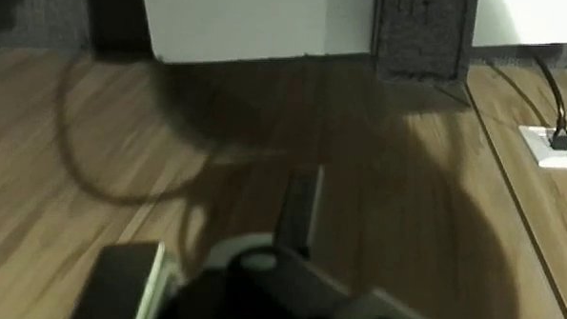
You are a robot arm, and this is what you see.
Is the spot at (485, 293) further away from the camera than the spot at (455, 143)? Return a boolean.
False
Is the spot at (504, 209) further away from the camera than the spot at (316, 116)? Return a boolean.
False
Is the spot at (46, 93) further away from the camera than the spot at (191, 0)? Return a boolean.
True
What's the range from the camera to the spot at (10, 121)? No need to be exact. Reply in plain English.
I'd say 1123 millimetres.
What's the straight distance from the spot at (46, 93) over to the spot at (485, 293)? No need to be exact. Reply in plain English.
852 millimetres or so.
